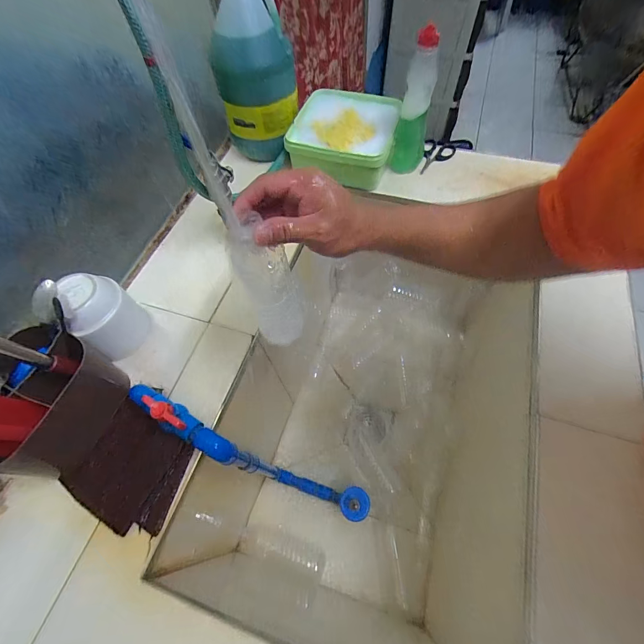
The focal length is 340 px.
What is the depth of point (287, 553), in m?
0.624
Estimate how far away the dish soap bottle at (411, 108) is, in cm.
59.6
